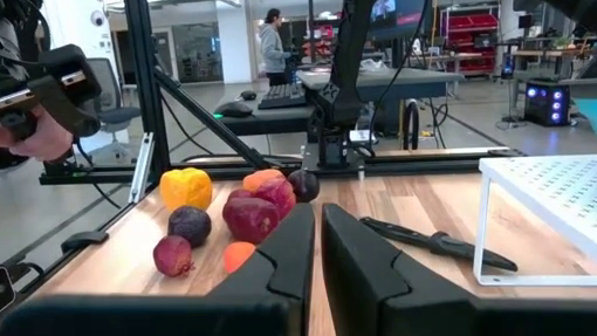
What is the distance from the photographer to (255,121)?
3.693 feet

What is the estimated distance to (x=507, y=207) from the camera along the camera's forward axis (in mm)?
597

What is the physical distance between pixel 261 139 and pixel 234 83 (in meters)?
3.595

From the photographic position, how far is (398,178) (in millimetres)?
744

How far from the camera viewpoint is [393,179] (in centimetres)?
73.8

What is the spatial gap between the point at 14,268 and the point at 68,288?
2.40 inches

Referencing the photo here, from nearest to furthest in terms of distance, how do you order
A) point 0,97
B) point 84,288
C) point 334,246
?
point 334,246, point 0,97, point 84,288

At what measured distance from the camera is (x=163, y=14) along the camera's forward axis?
171.13 inches

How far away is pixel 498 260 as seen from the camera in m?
0.438

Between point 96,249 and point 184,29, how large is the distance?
438.0cm

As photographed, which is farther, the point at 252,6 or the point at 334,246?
the point at 252,6

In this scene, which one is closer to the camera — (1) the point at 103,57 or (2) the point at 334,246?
(2) the point at 334,246

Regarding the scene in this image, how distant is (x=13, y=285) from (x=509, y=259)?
589mm

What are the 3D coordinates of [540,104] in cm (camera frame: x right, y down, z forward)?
(270.6, -71.1, 437.5)

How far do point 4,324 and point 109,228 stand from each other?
2.023 feet

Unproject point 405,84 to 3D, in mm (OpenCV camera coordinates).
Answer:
(322, -251, 1162)

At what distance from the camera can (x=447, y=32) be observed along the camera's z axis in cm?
468.7

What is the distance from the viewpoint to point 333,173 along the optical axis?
75.9cm

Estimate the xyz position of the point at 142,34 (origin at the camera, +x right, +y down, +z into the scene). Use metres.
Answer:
(-0.296, -0.252, 0.703)

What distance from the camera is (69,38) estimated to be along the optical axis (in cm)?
330.6

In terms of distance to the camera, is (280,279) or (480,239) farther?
(480,239)

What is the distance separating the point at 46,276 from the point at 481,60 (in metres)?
5.299

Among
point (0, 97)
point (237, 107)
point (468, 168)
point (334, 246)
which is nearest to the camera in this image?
point (334, 246)
